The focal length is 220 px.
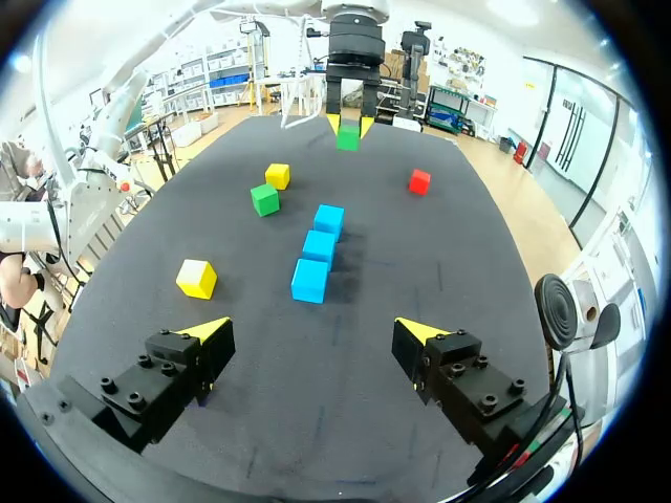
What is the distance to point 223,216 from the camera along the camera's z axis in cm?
29.7

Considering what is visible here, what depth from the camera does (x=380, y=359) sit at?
17.5cm

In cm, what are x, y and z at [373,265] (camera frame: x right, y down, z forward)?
(6.0, 2.5, 24.7)

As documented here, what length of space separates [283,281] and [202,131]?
3.303 metres

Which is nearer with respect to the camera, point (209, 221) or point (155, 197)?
point (209, 221)

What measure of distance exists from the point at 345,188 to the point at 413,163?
0.632ft

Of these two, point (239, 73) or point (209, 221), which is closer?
point (209, 221)

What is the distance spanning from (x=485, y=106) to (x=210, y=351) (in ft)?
16.145

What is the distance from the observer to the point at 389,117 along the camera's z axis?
2.785 metres

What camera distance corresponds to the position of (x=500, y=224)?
0.308 metres

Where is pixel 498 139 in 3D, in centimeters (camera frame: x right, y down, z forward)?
(366.0, -214.1, 307.7)

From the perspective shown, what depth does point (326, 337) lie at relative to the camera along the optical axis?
7.49 inches

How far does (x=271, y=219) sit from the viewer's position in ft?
0.963

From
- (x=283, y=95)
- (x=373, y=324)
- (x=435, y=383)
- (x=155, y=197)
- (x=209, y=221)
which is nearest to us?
(x=435, y=383)

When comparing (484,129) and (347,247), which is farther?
(484,129)

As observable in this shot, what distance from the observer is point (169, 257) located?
24.3 centimetres

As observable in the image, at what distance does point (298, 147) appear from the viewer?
44.8 cm

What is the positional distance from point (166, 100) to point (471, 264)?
325.8cm

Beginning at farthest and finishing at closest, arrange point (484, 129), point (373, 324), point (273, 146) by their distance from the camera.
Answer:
point (484, 129), point (273, 146), point (373, 324)

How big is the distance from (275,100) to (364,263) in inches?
160.27

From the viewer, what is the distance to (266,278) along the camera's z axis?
0.232 metres

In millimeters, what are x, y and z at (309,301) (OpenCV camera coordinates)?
(-11, 56, 212)
